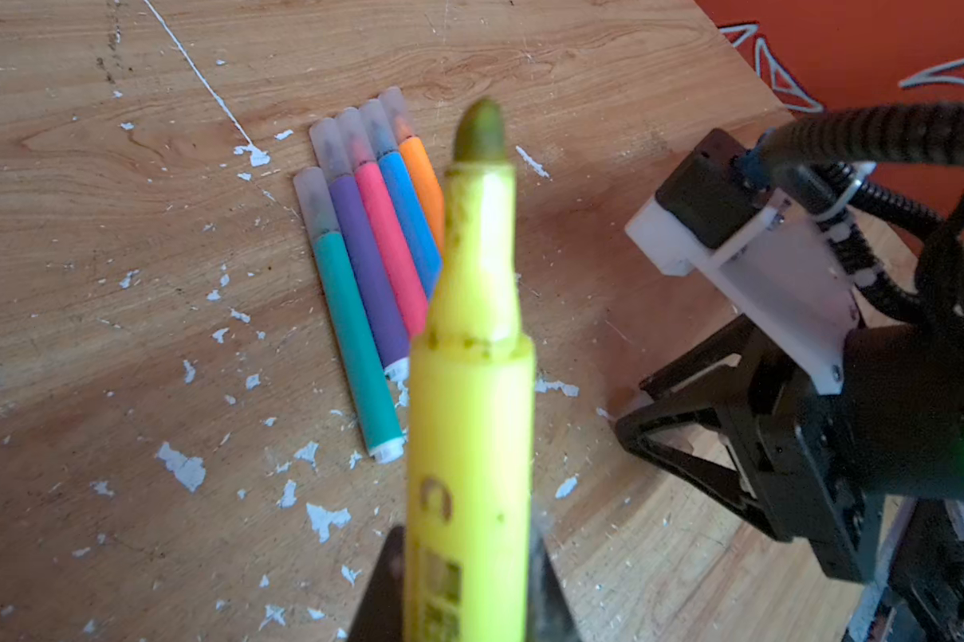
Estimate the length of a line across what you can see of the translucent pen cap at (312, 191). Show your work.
Physical size ≈ 3.3 cm
Edge pixels: (306, 169), (325, 233)
Apparent size = √((325 - 306)² + (233 - 169)²) = 67 px
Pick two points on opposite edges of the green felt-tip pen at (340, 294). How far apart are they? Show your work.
Physical size ≈ 13.3 cm
Edge pixels: (303, 170), (390, 460)
Apparent size = √((390 - 303)² + (460 - 170)²) = 303 px
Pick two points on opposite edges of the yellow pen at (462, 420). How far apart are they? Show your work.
Physical size ≈ 1.4 cm
Edge pixels: (410, 419), (532, 423)
Apparent size = √((532 - 410)² + (423 - 419)²) = 122 px
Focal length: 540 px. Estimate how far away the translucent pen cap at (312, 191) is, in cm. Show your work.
Depth = focal length · physical size / apparent size = 540 · 3.3 / 67 = 26.6 cm
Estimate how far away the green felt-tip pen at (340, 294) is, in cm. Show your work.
Depth = focal length · physical size / apparent size = 540 · 13.3 / 303 = 23.7 cm
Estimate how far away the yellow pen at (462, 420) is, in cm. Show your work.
Depth = focal length · physical size / apparent size = 540 · 1.4 / 122 = 6.2 cm
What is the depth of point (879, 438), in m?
0.183
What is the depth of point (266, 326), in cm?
23.2
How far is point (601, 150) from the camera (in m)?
0.392
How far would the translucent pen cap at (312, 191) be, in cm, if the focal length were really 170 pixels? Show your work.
Depth = focal length · physical size / apparent size = 170 · 3.3 / 67 = 8.4 cm
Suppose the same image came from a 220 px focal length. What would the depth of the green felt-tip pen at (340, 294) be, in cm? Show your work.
Depth = focal length · physical size / apparent size = 220 · 13.3 / 303 = 9.7 cm
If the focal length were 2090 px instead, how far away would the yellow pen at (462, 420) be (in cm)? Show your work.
Depth = focal length · physical size / apparent size = 2090 · 1.4 / 122 = 24.0 cm
